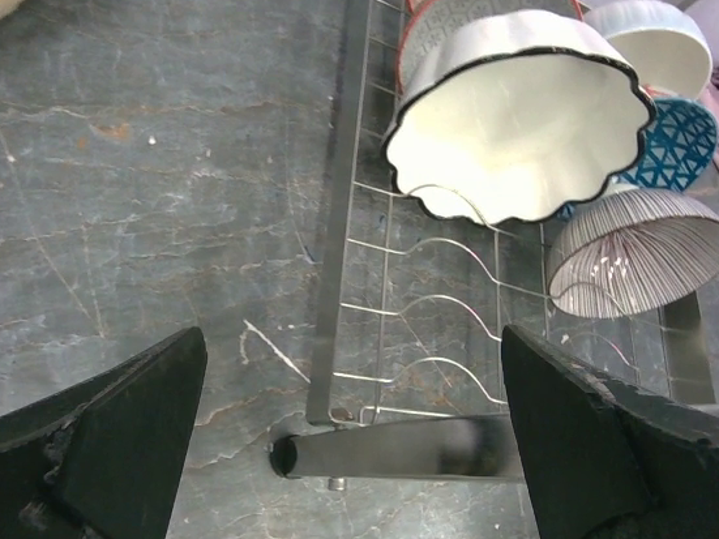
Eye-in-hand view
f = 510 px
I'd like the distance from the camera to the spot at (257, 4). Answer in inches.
It's 14.6 inches away.
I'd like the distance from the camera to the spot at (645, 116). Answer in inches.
It's 10.6 inches away.
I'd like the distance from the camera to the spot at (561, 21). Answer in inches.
It's 9.6 inches away.
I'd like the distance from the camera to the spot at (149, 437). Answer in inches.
It's 4.2 inches away.
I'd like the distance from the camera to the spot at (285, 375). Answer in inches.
It's 11.6 inches away.
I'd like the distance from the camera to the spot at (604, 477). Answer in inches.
It's 3.4 inches away.
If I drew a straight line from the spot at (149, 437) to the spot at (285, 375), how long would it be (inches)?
Around 7.4 inches.
